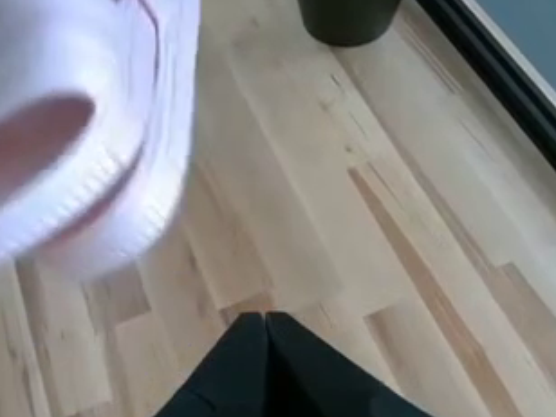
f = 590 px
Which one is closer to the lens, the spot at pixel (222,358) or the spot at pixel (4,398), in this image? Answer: the spot at pixel (222,358)
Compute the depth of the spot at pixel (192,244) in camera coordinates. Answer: ~450 millimeters
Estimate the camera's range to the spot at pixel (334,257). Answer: ~443 millimeters
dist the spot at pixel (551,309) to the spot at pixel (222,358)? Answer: ~393 millimeters
